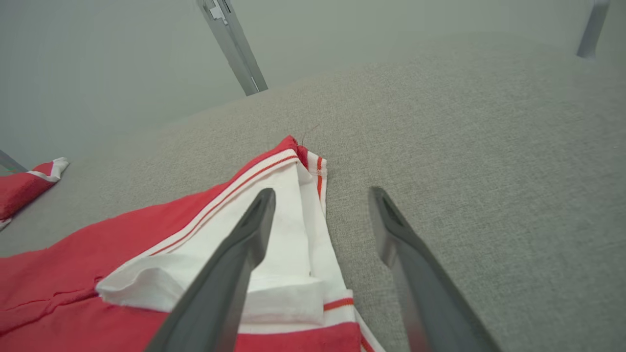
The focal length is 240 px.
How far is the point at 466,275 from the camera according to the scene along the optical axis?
5.33 inches

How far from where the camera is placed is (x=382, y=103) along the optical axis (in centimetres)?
26.9

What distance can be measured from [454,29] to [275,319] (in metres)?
0.761

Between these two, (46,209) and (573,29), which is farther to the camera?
(573,29)

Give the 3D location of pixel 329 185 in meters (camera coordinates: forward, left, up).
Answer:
(0.205, -0.015, -0.009)

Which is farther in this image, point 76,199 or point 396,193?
point 76,199

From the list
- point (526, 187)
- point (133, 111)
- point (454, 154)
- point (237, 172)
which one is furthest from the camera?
point (133, 111)

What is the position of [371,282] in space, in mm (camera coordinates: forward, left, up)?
(145, -36, -65)

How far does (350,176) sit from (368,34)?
561mm

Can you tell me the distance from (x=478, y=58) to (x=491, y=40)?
62 millimetres

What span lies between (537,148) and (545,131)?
0.022 m

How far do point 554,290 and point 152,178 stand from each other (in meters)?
0.376

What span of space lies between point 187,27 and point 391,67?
0.542 metres

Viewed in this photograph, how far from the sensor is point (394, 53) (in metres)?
0.359

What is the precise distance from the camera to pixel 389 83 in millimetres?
298

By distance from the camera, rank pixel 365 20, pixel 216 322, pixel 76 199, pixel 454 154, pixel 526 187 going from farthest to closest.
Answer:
pixel 365 20
pixel 76 199
pixel 454 154
pixel 526 187
pixel 216 322

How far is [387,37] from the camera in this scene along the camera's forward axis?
0.622 m

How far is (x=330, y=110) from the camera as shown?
0.939ft

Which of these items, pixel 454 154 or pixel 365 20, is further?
pixel 365 20

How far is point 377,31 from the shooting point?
2.008ft

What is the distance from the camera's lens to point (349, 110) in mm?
275

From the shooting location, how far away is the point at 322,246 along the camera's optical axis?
16.6 cm

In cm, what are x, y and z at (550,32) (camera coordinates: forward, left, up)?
(62.1, -65.2, 39.1)
